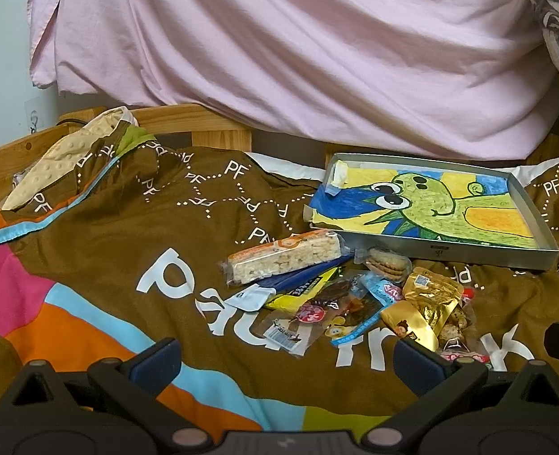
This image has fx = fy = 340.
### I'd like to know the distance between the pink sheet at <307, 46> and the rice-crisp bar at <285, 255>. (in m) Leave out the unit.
0.387

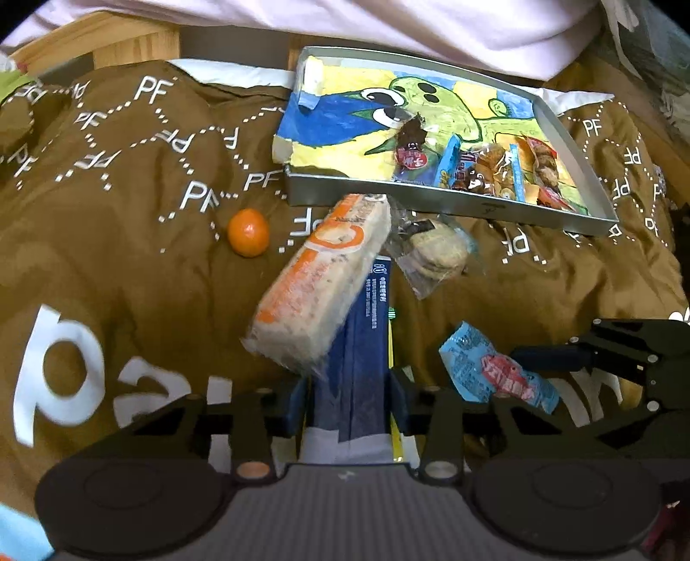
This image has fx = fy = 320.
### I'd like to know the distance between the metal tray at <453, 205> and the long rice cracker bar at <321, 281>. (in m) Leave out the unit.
0.154

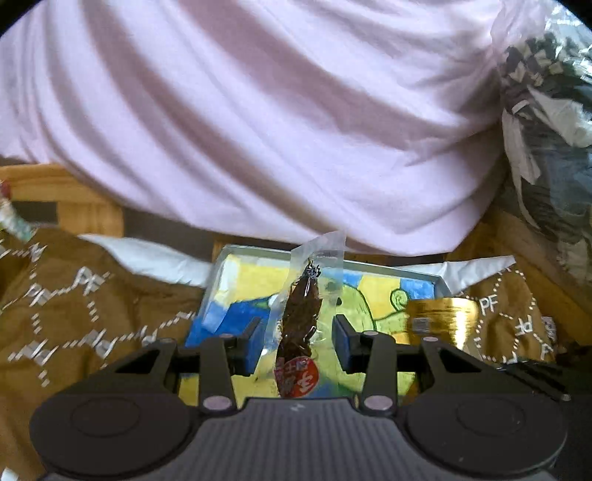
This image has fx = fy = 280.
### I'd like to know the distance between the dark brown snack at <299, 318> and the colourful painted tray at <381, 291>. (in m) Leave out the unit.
0.282

